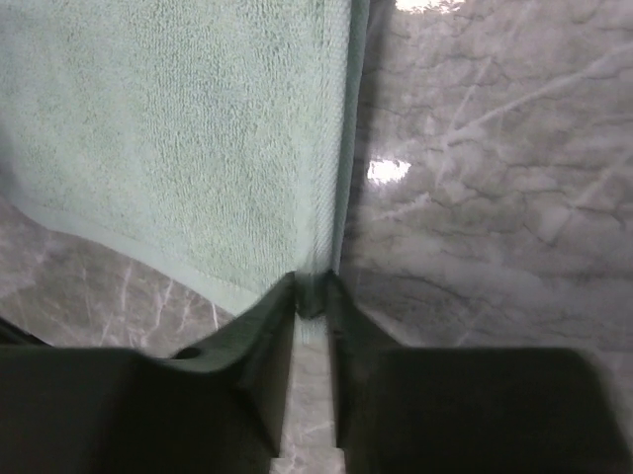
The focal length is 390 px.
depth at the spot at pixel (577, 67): 9.4 cm
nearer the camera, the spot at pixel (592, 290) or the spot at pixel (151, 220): the spot at pixel (592, 290)
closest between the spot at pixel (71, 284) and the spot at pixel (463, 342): the spot at pixel (463, 342)
